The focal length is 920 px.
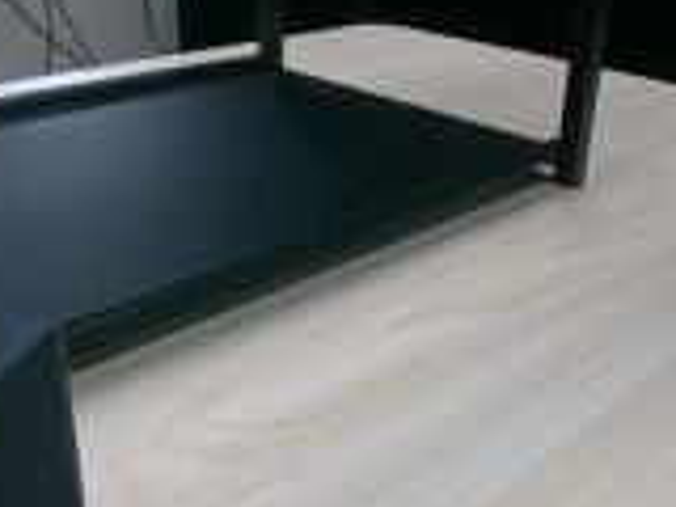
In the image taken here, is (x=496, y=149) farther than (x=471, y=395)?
Yes

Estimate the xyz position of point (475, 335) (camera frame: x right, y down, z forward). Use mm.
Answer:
(44, 26, 290)

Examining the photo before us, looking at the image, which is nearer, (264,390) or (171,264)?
(264,390)

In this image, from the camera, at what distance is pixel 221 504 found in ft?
0.708

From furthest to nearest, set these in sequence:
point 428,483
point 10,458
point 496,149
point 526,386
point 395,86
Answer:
point 395,86
point 496,149
point 526,386
point 428,483
point 10,458

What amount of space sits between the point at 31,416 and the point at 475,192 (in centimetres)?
31.7

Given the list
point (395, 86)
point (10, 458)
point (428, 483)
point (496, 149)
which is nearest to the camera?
point (10, 458)

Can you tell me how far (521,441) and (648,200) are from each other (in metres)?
0.204

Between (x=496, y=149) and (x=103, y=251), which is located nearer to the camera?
(x=103, y=251)

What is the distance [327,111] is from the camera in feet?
1.658

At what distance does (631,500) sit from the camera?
0.714 feet

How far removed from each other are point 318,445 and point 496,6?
3.913ft

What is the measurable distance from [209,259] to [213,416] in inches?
3.78

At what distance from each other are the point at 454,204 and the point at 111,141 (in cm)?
17.2

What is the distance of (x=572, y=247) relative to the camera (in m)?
0.357

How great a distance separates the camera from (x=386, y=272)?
0.330 m

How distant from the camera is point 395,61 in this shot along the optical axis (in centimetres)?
63.9

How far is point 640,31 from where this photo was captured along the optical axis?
44.86 inches

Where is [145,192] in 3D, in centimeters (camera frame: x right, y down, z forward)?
(-7.8, -2.5, 39.1)

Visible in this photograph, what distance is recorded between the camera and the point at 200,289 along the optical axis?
0.301 metres

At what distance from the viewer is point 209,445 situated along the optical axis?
9.29 inches

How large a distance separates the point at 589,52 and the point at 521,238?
96mm

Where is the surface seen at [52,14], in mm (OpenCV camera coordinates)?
(-489, -413, 1656)
